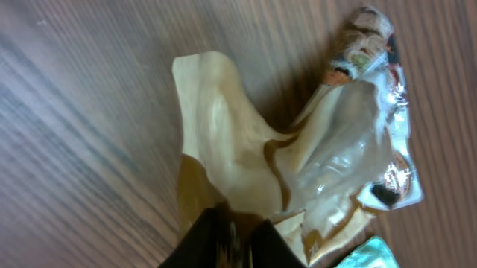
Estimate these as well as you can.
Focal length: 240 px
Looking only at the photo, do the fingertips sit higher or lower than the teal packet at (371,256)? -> The fingertips are higher in the photo.
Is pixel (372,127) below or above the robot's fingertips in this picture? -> Pixel (372,127) appears above the robot's fingertips in the picture.
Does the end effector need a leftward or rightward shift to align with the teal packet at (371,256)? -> Right, judging by the image.
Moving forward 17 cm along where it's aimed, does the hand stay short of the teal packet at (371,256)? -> no
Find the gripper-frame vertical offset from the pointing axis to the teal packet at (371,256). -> Go 12.4 cm down.
